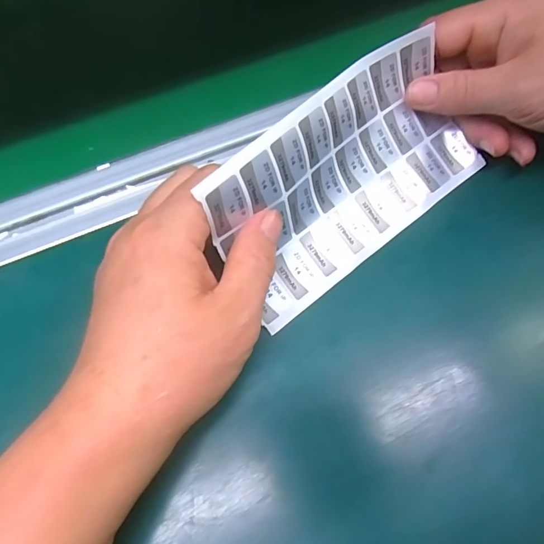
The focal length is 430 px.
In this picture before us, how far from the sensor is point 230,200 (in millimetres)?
183

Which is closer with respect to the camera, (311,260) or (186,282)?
(186,282)

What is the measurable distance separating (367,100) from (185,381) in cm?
16.9

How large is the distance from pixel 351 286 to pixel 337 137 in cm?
7.8

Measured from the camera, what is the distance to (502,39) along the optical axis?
0.704 feet

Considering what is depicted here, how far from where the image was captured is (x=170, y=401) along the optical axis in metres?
0.152

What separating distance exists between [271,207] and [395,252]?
0.080 metres

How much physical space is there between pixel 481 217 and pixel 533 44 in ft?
0.291

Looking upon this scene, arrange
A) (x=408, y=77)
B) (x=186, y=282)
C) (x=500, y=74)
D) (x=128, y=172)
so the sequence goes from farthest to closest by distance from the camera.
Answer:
(x=128, y=172), (x=408, y=77), (x=500, y=74), (x=186, y=282)

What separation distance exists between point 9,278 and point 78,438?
131mm

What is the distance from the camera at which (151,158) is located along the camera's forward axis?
26.2 cm

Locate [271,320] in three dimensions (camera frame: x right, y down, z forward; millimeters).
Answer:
(0, 25, 216)

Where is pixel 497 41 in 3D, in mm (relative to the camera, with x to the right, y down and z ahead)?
(113, -116, 216)

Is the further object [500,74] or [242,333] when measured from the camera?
[500,74]

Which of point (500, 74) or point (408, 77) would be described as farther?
point (408, 77)

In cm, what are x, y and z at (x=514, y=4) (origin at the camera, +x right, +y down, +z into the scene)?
(11.7, -13.0, 20.9)

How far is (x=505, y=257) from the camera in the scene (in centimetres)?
24.4

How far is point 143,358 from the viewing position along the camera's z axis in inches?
5.88

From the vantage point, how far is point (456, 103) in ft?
0.742

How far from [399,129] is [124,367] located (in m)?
0.190

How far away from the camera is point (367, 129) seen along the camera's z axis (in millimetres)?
233

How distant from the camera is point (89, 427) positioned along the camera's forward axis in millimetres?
145

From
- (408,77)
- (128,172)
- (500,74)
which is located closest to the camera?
(500,74)
